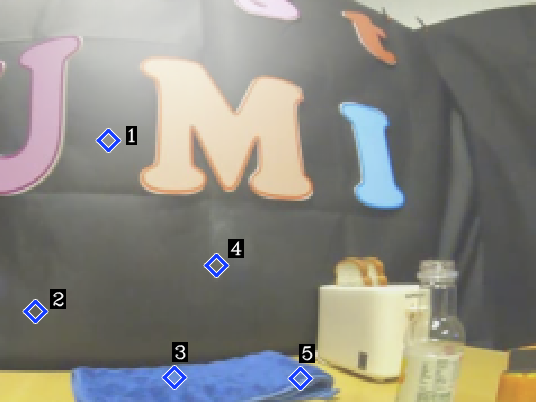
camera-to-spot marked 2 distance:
51.6 cm
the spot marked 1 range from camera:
61.4 cm
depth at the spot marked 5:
44.2 cm
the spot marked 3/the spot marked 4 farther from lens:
the spot marked 4
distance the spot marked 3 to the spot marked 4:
26.9 cm
